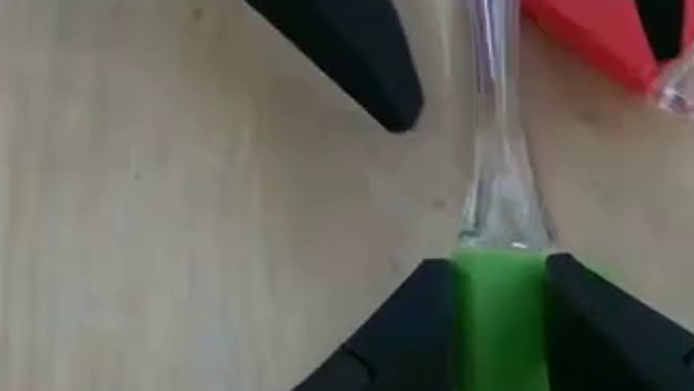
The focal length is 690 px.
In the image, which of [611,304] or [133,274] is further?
[133,274]

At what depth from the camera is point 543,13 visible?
0.12 metres

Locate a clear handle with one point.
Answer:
(487, 90)

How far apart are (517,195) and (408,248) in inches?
0.76

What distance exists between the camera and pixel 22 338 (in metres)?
0.12

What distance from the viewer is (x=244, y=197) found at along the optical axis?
0.380ft

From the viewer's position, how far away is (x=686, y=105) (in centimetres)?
10.8

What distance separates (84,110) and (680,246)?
102mm

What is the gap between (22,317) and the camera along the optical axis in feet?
0.38

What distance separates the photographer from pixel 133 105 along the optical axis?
0.12 meters

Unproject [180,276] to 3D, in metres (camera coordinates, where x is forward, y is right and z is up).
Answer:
(0.114, -0.026, -0.013)

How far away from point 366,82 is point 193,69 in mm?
38

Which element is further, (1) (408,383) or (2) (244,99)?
(2) (244,99)

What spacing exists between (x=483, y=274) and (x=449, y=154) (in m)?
0.02

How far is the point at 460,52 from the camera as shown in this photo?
0.12 m

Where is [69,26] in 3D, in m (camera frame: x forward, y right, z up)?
(0.130, -0.050, 0.031)

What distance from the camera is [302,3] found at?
0.10m

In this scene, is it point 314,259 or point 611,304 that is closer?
point 611,304
